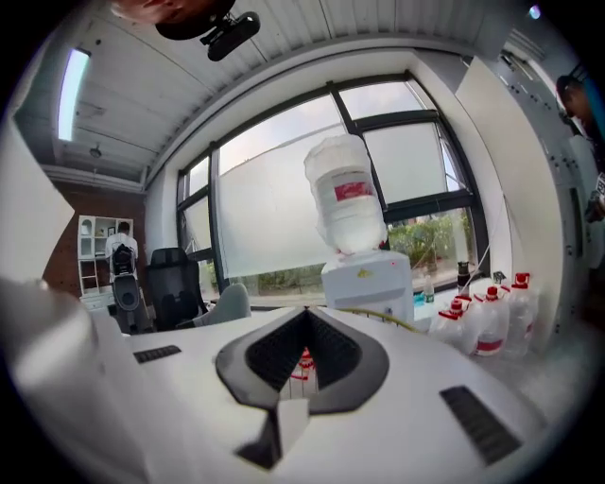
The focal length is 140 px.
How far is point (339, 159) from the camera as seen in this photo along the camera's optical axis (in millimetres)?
463

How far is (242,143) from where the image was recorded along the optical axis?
4.874ft

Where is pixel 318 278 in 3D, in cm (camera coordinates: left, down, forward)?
(-11.9, 35.0, 119.3)

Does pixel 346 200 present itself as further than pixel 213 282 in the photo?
No

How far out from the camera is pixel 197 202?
1.760 meters

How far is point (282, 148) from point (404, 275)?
147.2cm

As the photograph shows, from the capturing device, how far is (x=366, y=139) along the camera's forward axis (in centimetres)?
103.0

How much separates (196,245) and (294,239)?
162.0 cm

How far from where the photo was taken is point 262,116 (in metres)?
1.356

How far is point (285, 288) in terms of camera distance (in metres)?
1.296

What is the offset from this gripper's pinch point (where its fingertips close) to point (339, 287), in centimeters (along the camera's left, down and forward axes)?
(-11.8, 10.3, 31.5)

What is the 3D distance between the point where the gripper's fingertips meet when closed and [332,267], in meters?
0.368

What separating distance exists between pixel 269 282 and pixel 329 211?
3.606ft

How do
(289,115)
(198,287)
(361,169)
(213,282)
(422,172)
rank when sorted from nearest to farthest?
(361,169)
(422,172)
(198,287)
(289,115)
(213,282)

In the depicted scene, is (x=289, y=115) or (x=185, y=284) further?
(x=289, y=115)

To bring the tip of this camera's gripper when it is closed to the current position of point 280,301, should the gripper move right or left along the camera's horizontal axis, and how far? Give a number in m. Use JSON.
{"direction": "left", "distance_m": 0.227}

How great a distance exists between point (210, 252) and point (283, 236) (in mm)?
1008

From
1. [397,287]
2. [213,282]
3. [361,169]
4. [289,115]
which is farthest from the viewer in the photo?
[213,282]

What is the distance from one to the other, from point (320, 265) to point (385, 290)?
2.651 feet

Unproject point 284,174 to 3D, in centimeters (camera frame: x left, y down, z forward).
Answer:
(19.4, -60.8, 128.6)

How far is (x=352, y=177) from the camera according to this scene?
45.4cm

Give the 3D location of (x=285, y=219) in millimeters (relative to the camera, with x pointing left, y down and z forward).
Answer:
(177, -166, 1281)

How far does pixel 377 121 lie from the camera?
0.936m

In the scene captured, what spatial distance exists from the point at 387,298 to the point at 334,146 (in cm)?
54.7

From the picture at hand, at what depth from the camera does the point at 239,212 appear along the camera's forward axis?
4.811 ft

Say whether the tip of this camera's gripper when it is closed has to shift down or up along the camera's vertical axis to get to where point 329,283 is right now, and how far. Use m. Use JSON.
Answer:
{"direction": "down", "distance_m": 0.090}
